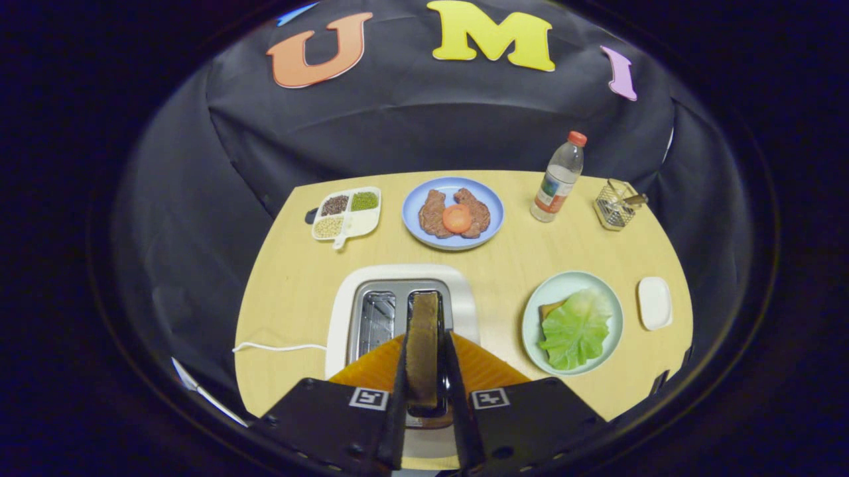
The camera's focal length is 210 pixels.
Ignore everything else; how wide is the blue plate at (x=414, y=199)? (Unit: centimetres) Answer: 21.1 cm
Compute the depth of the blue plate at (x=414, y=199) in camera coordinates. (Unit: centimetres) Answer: 45.8 cm
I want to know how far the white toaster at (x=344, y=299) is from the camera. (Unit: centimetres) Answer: 16.0 cm
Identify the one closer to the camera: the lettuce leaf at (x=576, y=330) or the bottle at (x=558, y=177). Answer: the lettuce leaf
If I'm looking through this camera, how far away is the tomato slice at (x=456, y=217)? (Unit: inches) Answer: 16.0 in
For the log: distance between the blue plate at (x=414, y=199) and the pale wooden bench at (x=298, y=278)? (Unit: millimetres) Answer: 317 mm
